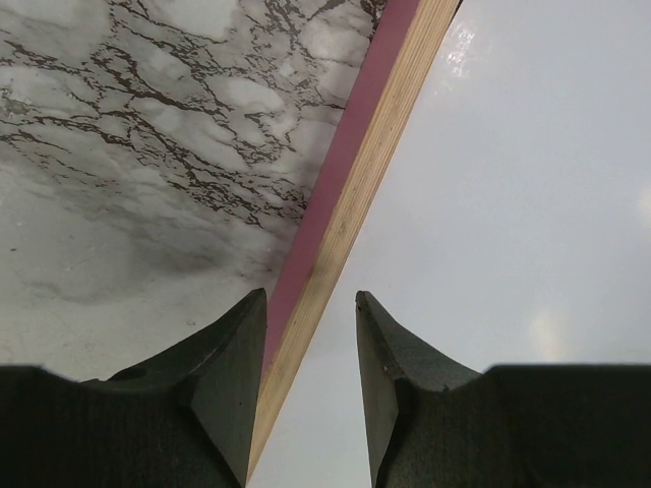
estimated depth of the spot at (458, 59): 17 centimeters
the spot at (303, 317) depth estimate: 16 centimeters
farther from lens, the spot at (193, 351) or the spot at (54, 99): the spot at (54, 99)
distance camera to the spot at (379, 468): 8 centimeters
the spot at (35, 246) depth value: 13 centimeters
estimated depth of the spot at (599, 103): 21 centimeters
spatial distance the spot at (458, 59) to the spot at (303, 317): 13 centimeters
